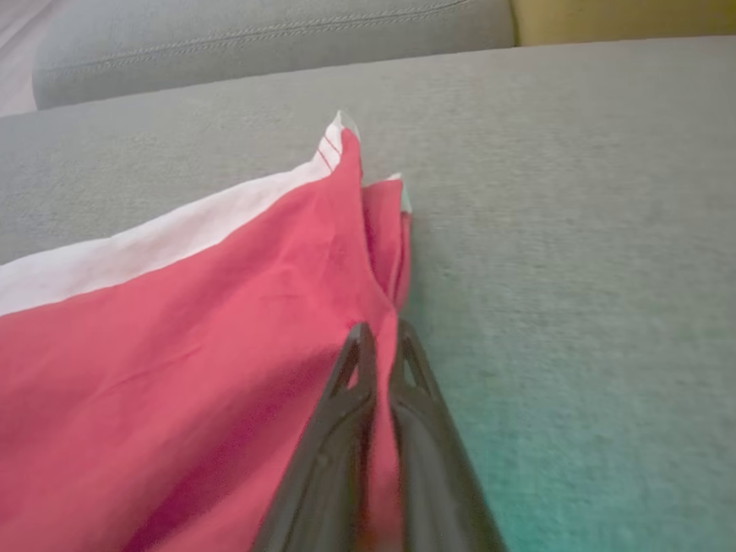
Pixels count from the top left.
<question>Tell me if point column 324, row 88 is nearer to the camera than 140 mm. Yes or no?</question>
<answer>No</answer>
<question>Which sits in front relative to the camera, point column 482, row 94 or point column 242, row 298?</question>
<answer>Point column 242, row 298</answer>
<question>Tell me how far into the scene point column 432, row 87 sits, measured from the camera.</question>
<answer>Roughly 248 mm</answer>
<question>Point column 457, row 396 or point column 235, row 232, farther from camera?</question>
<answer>Point column 235, row 232</answer>
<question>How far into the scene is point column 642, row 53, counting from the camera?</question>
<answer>Roughly 243 mm</answer>
